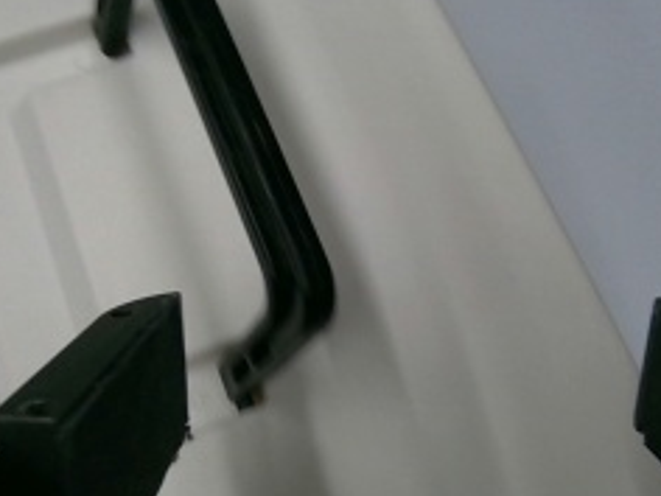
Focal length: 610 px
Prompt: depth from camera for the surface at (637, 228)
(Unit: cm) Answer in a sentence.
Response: Measured from the camera, the surface at (637, 228) is 30.8 centimeters away.

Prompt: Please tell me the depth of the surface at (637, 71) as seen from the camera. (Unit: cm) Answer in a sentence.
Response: The surface at (637, 71) lies at roughly 33.8 centimeters from the camera.

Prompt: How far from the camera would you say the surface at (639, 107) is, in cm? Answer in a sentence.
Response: In camera coordinates, the surface at (639, 107) has a depth of 33.1 centimeters.

